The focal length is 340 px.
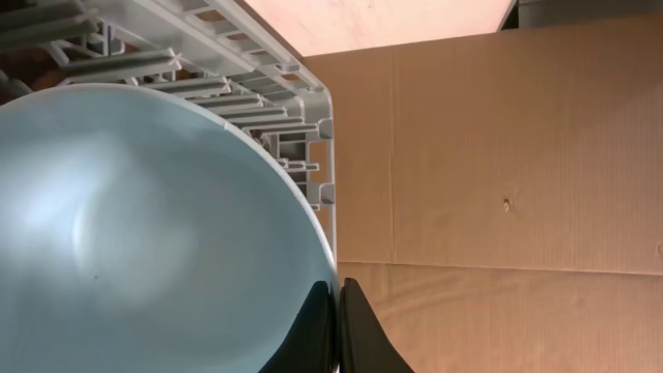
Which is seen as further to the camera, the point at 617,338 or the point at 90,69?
the point at 617,338

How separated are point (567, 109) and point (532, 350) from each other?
1.339 feet

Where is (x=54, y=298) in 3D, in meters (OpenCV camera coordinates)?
(-0.104, 0.043, 0.126)

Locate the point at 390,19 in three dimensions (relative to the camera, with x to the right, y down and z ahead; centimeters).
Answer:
(9.5, -25.7, 51.9)

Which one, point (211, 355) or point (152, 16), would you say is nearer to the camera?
point (211, 355)

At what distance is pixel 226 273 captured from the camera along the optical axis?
0.139 meters

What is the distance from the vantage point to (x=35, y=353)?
12.0cm

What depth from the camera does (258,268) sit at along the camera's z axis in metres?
0.135

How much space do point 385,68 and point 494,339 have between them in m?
0.520

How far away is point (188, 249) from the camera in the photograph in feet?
0.454

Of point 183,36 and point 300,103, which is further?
point 300,103

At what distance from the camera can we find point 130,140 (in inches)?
4.54

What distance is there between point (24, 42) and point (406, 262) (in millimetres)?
583

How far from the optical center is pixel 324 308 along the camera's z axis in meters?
0.075

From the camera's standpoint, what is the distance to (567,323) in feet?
1.812

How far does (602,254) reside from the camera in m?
0.533

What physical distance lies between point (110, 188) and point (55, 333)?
5.7cm
